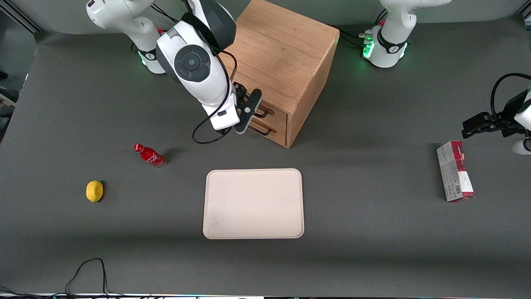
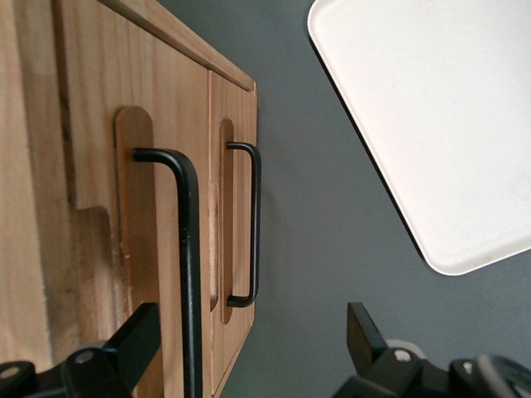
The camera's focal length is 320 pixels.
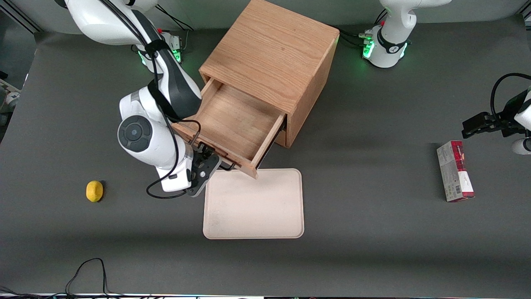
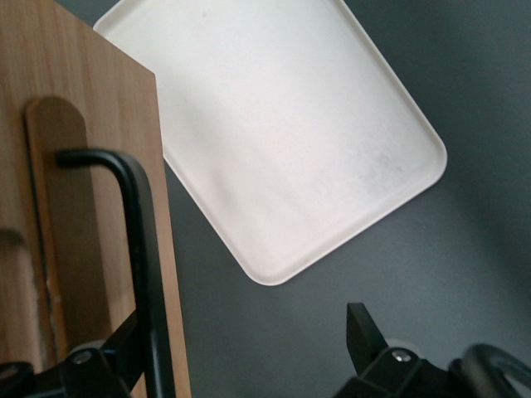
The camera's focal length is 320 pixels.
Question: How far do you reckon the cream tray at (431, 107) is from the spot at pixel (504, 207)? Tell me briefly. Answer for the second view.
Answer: 15.1 cm

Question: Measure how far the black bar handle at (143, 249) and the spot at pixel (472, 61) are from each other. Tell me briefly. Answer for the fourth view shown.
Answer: About 39.4 cm.

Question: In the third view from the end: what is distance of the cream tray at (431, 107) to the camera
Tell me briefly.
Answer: Maybe 38.3 cm.

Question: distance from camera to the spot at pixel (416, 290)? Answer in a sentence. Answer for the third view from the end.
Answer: It's roughly 42.7 cm from the lens.

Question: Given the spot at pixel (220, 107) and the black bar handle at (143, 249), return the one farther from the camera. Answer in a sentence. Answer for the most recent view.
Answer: The spot at pixel (220, 107) sits farther back.

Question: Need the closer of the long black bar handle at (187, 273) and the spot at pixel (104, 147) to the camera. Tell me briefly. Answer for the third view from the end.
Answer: The spot at pixel (104, 147), it seems.

